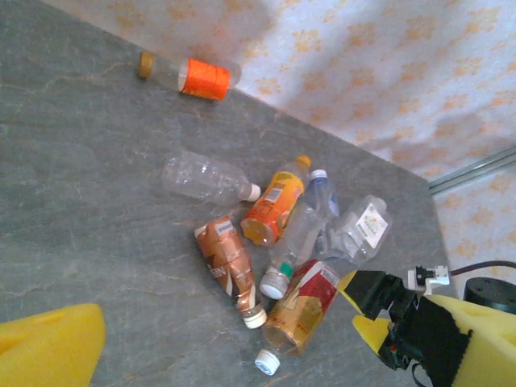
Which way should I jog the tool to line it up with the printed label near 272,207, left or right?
right
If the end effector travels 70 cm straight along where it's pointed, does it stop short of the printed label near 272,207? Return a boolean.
false
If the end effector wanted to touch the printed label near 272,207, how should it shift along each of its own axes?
2.3 cm to the right; 16.5 cm down; 37.4 cm forward
